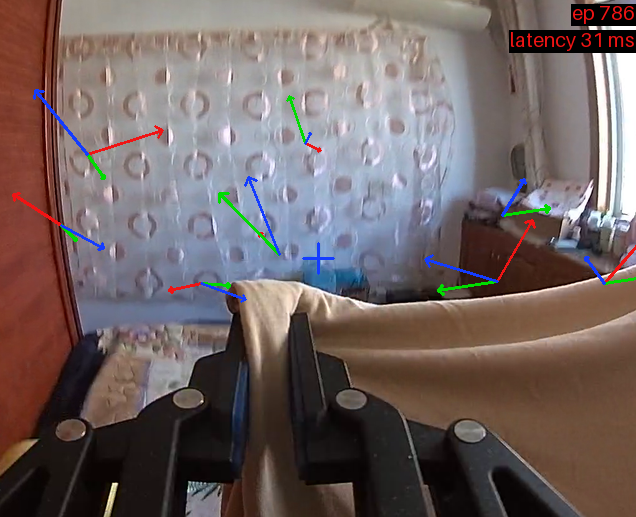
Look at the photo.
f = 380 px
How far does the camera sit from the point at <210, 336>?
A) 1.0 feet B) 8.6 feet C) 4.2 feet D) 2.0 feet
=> C
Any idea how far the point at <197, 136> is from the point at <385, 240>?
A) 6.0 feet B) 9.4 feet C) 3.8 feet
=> C
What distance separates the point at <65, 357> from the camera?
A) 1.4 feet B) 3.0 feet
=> B
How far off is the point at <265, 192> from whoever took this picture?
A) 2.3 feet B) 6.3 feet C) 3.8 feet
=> B
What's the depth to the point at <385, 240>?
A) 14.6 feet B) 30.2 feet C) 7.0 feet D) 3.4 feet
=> C
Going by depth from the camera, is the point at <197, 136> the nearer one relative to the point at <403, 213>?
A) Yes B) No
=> A
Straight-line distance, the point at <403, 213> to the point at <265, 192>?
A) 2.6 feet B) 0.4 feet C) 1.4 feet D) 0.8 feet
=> A
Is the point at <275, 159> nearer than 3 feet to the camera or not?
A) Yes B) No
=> B
